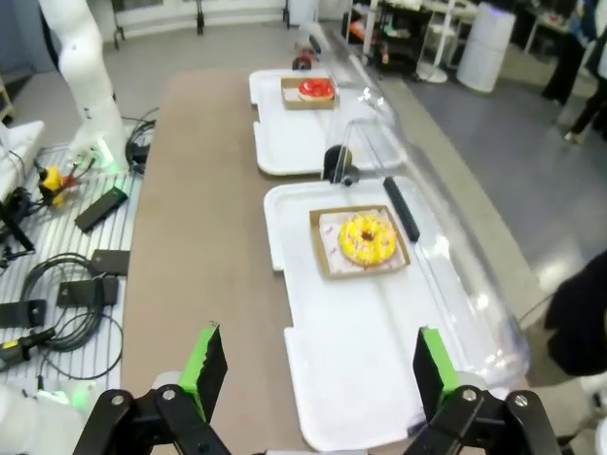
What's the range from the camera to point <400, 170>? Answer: Roughly 0.47 m.
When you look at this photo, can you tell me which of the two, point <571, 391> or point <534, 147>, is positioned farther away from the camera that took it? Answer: Point <534, 147>.
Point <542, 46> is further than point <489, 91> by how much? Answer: Roughly 0.46 m.
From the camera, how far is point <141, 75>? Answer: Roughly 2.59 m.
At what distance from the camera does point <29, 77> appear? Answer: Roughly 2.84 m.
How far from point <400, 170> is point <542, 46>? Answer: Roughly 4.69 m.
